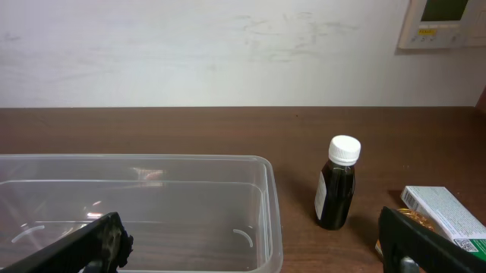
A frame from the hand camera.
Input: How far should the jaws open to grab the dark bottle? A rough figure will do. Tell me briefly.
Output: 37 mm
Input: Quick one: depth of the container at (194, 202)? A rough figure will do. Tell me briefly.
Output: Around 293 mm.
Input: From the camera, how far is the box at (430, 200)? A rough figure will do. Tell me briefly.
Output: Approximately 301 mm.
